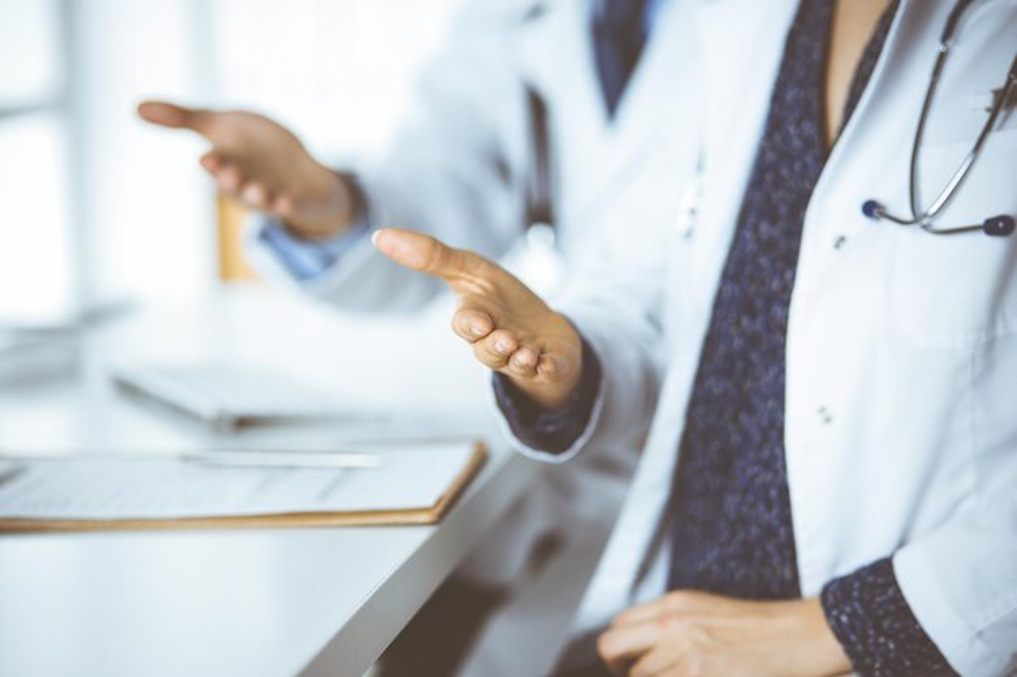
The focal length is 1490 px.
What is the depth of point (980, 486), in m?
0.964
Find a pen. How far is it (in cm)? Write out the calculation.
Position in the image: (285, 460)
Edges: (181, 457), (380, 460)
Size in pixels = √((380 − 181)² + (460 − 457)²) = 199 px
Actual size ≈ 13.5 cm
Depth = focal length × actual size / size in pixels = 1490 × 13.5 / 199 = 101.1 cm
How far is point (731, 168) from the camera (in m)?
1.075
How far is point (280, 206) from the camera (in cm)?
125.4
